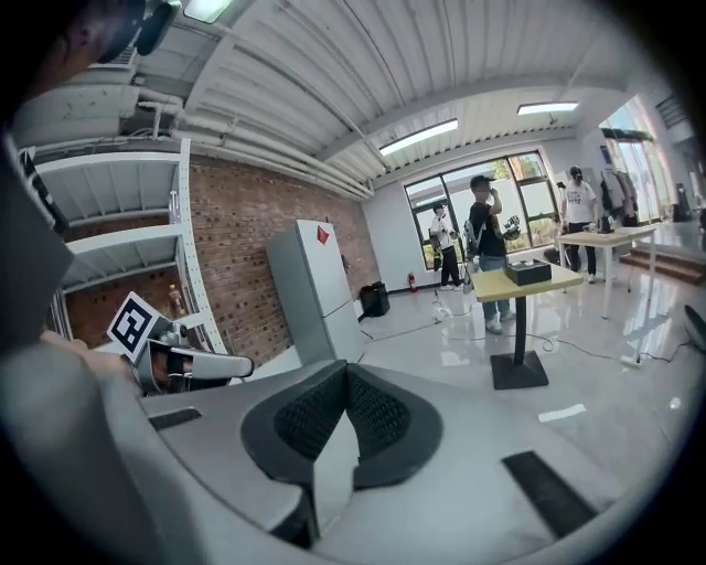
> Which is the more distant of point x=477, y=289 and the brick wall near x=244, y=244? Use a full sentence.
Comparing how far point x=477, y=289 and the brick wall near x=244, y=244 are from the camera, the farther is the brick wall near x=244, y=244.
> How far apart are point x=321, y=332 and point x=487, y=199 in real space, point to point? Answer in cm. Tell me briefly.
The distance of point x=321, y=332 from point x=487, y=199 is about 194.3 centimeters.
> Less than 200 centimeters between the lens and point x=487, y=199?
yep
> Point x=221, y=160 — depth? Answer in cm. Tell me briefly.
The z-distance from the camera to point x=221, y=160 is 124.8 centimeters.
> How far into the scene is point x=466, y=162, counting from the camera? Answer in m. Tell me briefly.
Measured from the camera, point x=466, y=162 is 2.827 meters away.
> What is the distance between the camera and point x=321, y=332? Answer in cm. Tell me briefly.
The distance between the lens and point x=321, y=332 is 142.4 centimeters.
